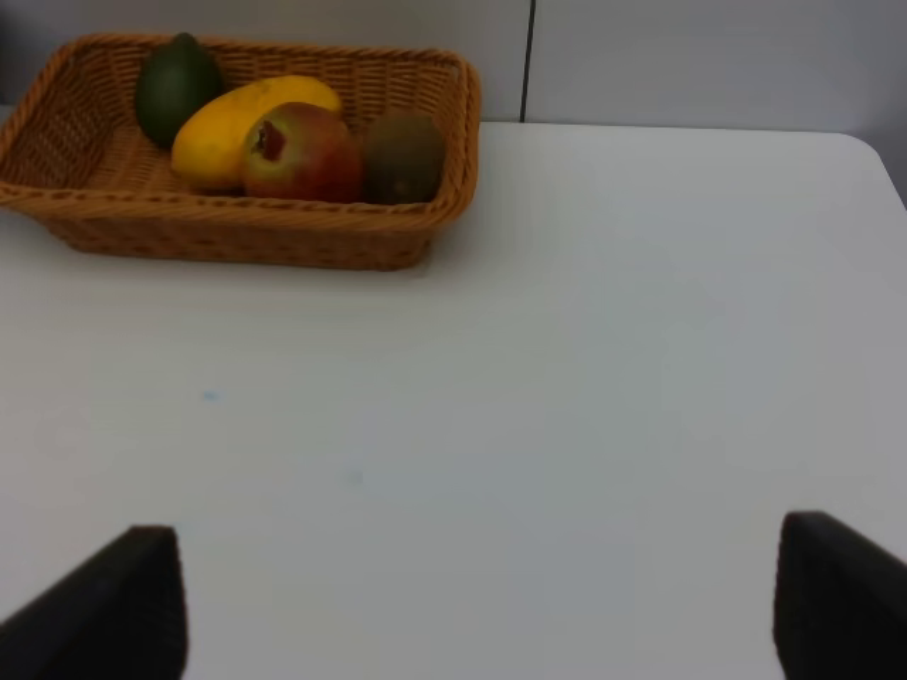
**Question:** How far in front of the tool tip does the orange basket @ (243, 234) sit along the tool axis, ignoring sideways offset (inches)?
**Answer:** about 16.2 inches

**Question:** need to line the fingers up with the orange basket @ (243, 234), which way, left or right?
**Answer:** left

